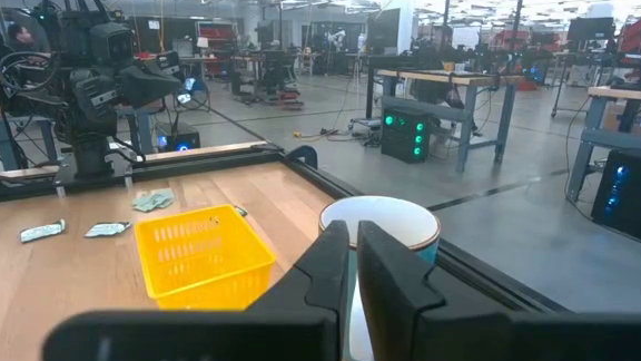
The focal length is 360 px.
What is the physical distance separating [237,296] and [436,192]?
2724 mm

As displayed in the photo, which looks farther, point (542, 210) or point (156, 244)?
point (542, 210)

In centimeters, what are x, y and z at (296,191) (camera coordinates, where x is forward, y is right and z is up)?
(65.7, -4.4, -1.9)

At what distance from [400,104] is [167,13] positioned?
2992 mm

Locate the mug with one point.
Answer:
(392, 225)

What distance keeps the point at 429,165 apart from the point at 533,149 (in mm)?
1279

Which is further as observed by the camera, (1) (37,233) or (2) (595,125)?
(2) (595,125)

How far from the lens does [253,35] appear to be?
4.55 metres

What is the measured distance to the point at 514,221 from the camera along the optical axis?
2434mm

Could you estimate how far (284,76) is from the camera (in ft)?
15.25

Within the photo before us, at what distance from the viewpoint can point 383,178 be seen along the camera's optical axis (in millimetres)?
3139

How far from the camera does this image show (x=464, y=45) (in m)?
3.44

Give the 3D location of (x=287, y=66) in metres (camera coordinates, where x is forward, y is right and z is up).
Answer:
(4.627, -0.420, 1.459)

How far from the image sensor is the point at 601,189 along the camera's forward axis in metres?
2.45

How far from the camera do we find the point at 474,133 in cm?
349.5

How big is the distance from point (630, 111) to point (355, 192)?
300.8 centimetres

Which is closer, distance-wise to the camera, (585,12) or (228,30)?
(585,12)

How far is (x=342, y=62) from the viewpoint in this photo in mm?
4624
